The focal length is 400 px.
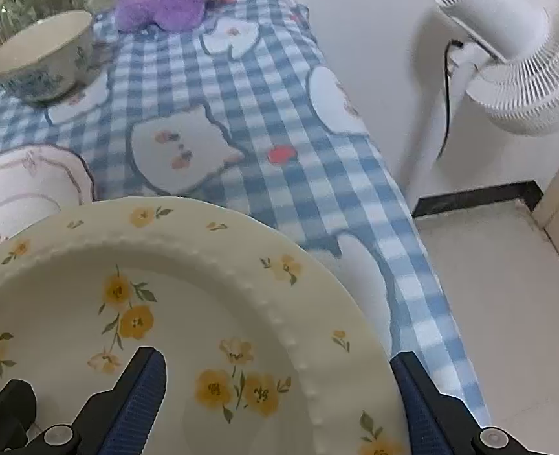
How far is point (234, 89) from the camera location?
1.142ft

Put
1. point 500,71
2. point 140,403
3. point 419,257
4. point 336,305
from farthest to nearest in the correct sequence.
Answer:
point 500,71 → point 419,257 → point 336,305 → point 140,403

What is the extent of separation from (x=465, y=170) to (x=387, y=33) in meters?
0.54

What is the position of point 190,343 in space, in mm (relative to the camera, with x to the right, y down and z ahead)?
(-32, 42, 138)

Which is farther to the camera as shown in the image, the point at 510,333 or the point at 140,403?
the point at 510,333

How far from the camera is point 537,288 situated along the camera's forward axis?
1.01m

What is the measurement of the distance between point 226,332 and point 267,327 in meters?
0.02

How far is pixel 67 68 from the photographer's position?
31.8cm

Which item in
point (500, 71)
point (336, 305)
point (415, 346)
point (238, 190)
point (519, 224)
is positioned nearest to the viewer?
point (336, 305)

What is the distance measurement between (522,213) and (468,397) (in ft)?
4.00

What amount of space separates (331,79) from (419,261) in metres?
0.19

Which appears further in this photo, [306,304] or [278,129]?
[278,129]

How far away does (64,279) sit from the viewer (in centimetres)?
14.3

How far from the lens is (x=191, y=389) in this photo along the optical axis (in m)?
0.13

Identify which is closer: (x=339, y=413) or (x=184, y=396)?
(x=339, y=413)

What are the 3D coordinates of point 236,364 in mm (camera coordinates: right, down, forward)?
(-15, 46, 129)

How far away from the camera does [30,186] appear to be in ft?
0.88

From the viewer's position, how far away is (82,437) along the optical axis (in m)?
0.07

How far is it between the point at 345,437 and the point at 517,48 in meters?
0.57

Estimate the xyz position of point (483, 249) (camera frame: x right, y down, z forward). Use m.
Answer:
(0.613, 0.059, 1.089)

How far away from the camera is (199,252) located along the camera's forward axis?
0.13 metres

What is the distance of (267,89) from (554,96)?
0.37 metres

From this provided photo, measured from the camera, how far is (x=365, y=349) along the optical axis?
0.11 m
